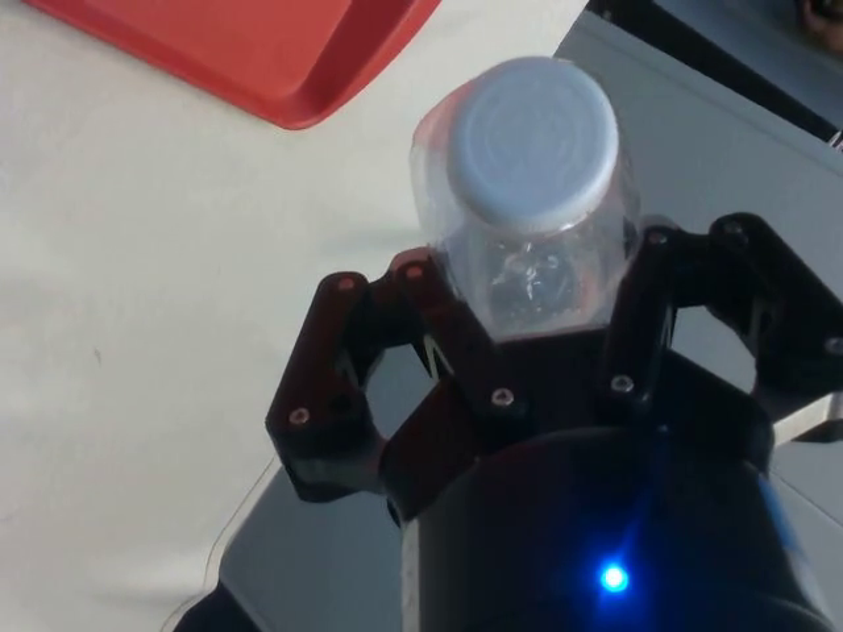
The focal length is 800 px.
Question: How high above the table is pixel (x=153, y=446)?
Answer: It's 0.0 cm up.

